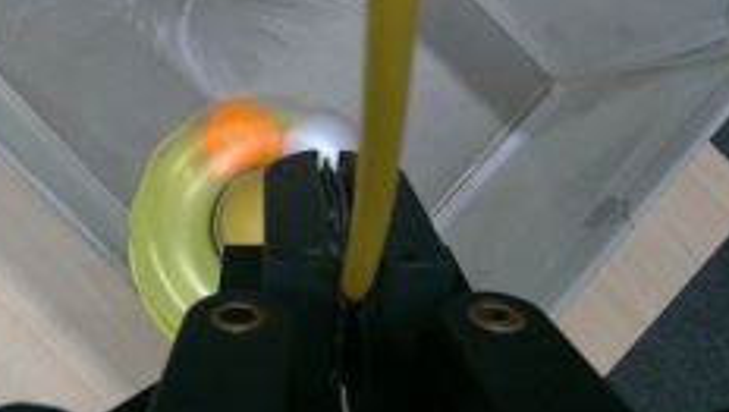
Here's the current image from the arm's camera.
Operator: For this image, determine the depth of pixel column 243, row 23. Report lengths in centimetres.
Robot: about 44.1 centimetres
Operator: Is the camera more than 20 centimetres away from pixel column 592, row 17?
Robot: yep
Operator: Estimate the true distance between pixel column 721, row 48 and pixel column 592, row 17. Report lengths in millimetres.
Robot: about 89 millimetres
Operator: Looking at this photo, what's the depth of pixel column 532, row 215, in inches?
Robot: about 14.3 inches
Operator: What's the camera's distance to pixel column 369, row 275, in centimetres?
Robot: about 8.4 centimetres
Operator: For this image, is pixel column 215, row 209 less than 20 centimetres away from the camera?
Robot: yep
